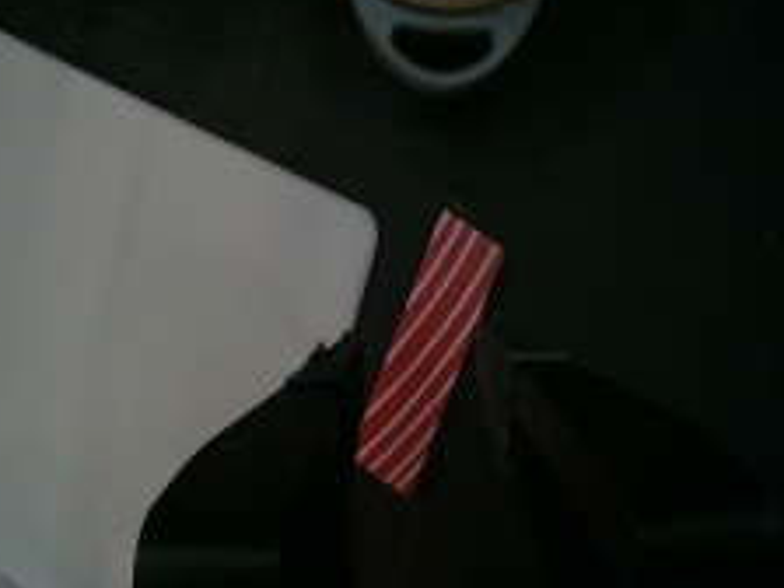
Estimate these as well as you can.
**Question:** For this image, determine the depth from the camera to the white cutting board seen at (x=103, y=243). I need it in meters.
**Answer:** About 0.217 meters.

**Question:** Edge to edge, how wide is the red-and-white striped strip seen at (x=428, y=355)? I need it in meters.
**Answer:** About 0.025 meters.

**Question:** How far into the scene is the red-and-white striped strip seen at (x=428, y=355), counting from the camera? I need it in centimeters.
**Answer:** About 20.0 centimeters.

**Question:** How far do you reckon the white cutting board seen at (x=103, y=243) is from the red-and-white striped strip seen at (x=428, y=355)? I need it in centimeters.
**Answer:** About 13.3 centimeters.

